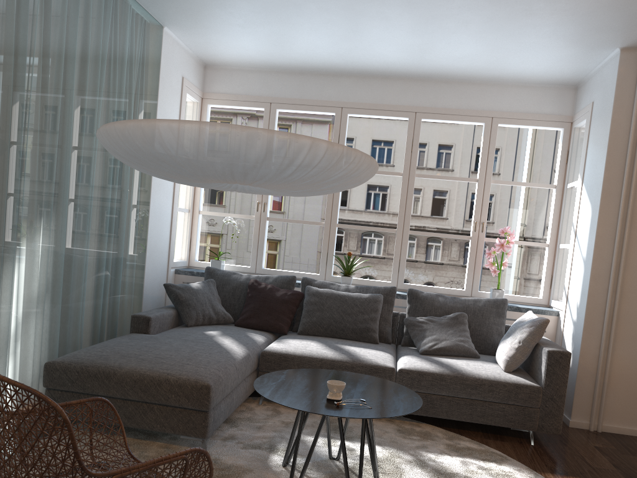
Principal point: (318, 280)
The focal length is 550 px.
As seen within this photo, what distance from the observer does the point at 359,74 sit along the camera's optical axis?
513 centimetres

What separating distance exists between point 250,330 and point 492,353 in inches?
76.9

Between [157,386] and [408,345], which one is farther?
[408,345]

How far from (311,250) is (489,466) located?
2304 inches

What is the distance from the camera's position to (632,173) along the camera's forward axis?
396 cm

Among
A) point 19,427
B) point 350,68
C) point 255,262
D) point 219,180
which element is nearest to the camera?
point 19,427

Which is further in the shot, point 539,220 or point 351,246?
point 351,246

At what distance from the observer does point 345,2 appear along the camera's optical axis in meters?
3.64

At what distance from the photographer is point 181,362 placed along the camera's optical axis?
10.4 feet

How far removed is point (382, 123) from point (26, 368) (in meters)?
59.9

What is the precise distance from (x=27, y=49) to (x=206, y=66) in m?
2.63

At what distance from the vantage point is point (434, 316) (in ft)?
14.7

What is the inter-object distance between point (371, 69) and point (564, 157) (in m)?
1.90

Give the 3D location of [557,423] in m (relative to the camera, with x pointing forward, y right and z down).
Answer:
(3.61, 1.56, 0.94)

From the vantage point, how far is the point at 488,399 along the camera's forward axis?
3654 millimetres

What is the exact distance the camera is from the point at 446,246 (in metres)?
57.4

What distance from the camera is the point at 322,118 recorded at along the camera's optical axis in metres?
60.8

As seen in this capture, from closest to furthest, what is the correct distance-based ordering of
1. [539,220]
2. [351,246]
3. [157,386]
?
1. [157,386]
2. [539,220]
3. [351,246]

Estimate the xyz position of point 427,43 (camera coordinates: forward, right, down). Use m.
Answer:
(4.21, 0.84, -1.81)

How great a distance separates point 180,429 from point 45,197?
154 cm

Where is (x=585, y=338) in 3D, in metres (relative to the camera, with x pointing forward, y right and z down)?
(4.09, 1.98, 0.44)

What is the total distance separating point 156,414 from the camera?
2.95m

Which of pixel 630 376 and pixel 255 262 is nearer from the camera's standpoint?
pixel 630 376
